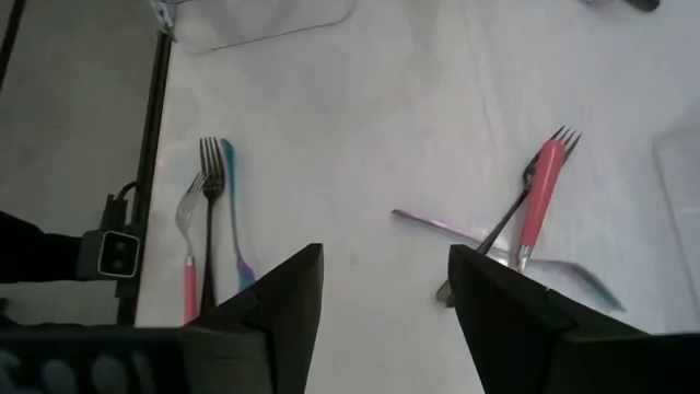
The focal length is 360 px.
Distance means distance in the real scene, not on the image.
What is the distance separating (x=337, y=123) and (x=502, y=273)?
331 mm

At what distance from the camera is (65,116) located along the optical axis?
5.060 feet

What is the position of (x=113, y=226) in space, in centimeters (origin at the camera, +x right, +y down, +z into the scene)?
(-24.5, 2.8, 35.8)

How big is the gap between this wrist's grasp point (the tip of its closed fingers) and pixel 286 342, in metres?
0.048

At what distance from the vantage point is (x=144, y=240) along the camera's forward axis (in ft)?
1.273

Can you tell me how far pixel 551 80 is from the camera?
0.368 meters

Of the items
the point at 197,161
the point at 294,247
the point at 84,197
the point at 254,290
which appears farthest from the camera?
the point at 84,197

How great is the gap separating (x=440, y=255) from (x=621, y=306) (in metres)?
0.155

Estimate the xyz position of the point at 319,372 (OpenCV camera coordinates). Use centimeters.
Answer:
(-3.1, 15.7, 31.9)

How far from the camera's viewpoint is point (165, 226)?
389 mm

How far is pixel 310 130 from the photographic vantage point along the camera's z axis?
0.396 meters

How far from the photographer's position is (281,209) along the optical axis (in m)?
0.373

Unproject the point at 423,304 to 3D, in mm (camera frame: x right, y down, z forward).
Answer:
(64, 97, 322)

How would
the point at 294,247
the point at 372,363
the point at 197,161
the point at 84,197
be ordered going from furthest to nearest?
the point at 84,197
the point at 197,161
the point at 294,247
the point at 372,363

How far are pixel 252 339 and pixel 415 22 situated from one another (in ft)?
1.443

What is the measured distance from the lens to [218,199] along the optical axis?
1.275ft

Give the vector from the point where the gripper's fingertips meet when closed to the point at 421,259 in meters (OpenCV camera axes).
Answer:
(0.054, 0.039, 0.226)

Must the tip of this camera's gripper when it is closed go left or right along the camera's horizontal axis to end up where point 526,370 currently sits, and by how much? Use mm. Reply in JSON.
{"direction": "right", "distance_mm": 22}

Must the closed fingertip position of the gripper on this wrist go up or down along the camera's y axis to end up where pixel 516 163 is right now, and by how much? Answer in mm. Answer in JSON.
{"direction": "up", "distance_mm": 53}

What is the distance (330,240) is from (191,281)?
0.145 meters

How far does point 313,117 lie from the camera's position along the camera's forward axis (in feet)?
1.316

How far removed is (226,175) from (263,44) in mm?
179

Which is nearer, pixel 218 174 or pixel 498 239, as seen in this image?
pixel 498 239

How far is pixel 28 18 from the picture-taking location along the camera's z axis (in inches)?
69.21

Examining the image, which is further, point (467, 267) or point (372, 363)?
point (372, 363)

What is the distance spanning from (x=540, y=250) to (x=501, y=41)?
23.3cm
